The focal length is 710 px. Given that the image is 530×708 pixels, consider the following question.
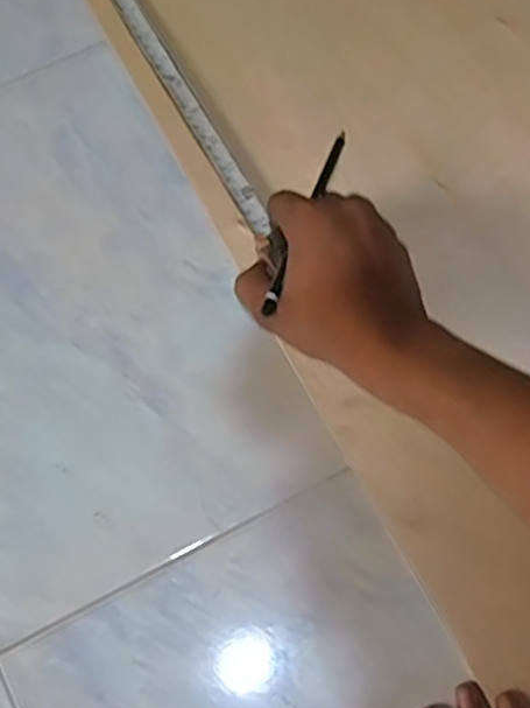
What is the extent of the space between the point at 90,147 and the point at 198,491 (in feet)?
0.920

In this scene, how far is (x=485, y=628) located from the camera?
0.458m

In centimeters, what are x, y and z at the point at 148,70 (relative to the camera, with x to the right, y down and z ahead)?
(-9.0, -21.8, 55.4)

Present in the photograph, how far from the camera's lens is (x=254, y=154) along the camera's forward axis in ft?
1.783

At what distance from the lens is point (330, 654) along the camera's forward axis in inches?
18.16

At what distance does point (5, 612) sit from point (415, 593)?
0.274m

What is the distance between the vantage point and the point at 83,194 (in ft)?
1.804

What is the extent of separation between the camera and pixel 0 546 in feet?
1.561

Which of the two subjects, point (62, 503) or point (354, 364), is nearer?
point (354, 364)

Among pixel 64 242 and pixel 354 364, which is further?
pixel 64 242

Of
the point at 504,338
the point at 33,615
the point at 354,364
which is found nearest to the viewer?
the point at 354,364

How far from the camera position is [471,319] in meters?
0.527

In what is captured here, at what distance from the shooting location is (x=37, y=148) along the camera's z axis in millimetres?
557

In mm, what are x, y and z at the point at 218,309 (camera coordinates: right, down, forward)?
(-34, -32, 522)

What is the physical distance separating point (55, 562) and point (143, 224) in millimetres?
253

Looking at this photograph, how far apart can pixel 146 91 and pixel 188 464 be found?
0.945ft

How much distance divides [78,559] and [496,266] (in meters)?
0.367

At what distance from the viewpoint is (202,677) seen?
1.501ft

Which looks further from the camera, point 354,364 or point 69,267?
point 69,267

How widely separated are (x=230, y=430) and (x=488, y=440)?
0.653 feet

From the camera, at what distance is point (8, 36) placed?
578 millimetres

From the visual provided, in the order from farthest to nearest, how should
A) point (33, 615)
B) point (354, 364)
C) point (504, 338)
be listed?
point (504, 338) > point (33, 615) > point (354, 364)

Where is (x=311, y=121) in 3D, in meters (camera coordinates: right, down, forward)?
(0.036, -0.179, 0.555)
